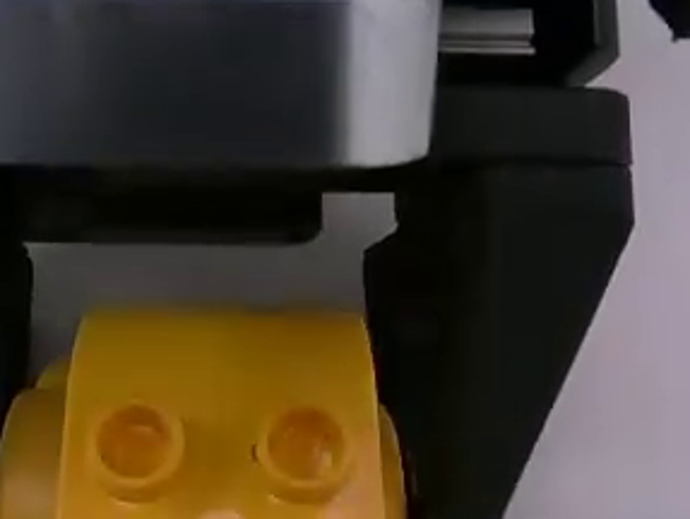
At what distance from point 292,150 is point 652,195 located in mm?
151

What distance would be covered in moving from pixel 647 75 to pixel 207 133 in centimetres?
17.7

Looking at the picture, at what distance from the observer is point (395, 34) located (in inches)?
2.74

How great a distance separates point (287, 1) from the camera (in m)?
0.066

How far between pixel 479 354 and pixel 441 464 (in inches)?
0.57

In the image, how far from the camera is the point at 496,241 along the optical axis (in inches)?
4.26

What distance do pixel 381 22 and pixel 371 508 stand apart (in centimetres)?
4.7

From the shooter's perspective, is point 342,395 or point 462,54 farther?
point 462,54

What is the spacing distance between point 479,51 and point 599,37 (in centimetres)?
1.4

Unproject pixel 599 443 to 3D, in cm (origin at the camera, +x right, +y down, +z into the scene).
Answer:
(4.4, 3.2, 17.2)

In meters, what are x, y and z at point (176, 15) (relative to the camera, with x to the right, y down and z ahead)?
(-0.012, -0.017, 0.065)

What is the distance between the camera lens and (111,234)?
0.513ft

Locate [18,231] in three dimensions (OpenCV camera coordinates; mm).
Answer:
(-54, -5, 149)

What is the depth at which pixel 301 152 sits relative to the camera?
7.0 cm

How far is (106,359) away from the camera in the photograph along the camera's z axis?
0.097 metres

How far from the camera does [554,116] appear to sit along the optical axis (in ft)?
0.354

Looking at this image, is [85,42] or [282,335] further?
[282,335]

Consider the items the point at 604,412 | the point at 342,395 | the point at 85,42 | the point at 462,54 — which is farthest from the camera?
the point at 604,412

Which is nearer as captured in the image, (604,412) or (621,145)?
(621,145)

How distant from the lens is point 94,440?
0.293 ft

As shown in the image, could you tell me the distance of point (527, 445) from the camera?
0.378ft

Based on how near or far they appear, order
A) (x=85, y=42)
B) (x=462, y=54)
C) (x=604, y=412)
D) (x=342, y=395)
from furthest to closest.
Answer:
(x=604, y=412) > (x=462, y=54) > (x=342, y=395) > (x=85, y=42)
